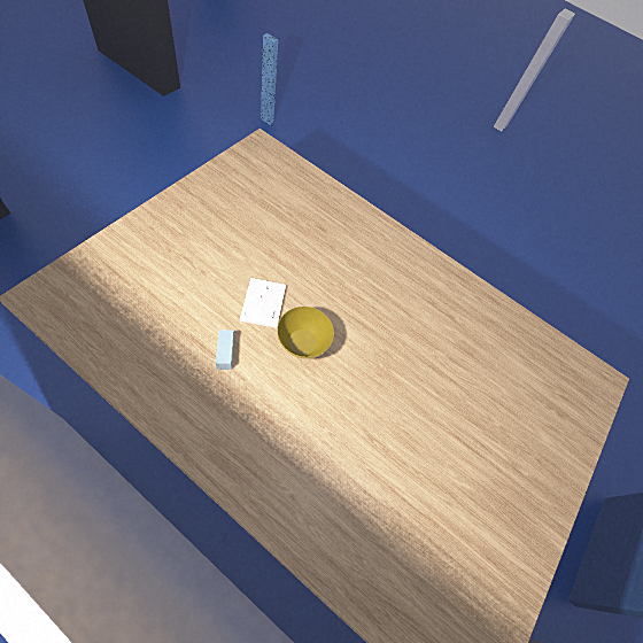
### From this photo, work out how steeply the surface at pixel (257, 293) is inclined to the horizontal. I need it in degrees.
roughly 2 degrees

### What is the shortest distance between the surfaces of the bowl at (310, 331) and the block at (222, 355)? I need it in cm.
roughly 9.8 cm

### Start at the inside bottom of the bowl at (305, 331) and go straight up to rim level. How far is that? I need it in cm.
roughly 5.6 cm

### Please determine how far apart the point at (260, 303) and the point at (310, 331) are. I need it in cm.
roughly 13.9 cm

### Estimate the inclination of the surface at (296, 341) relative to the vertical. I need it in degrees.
roughly 89 degrees

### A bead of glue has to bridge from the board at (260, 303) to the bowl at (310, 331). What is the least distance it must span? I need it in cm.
roughly 2.3 cm

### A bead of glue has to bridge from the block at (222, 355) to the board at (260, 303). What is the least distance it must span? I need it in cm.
roughly 4.4 cm

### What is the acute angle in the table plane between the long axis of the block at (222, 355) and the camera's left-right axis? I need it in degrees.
roughly 88 degrees

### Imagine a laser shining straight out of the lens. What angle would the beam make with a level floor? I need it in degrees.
roughly 60 degrees

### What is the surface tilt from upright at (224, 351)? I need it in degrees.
roughly 90 degrees

